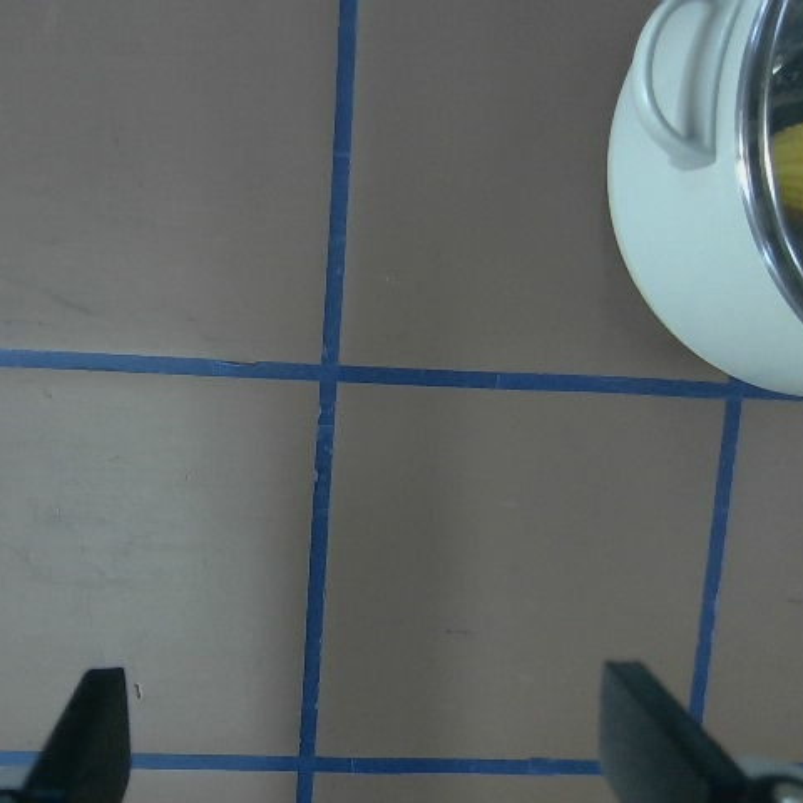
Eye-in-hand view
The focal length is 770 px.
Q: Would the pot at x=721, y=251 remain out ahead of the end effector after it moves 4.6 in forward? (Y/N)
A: Y.
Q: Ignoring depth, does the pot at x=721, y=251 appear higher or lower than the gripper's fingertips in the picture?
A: Higher.
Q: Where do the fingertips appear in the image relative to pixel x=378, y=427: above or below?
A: Below.
